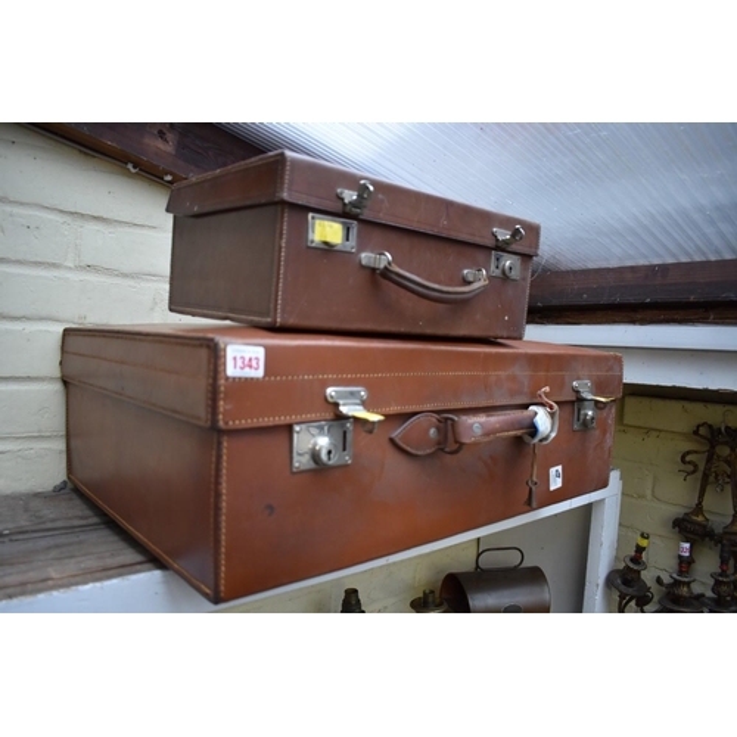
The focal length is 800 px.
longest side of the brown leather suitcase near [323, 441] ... 51.3 centimeters
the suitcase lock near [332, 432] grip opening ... 4.6 centimeters
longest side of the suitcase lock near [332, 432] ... 9.7 centimeters
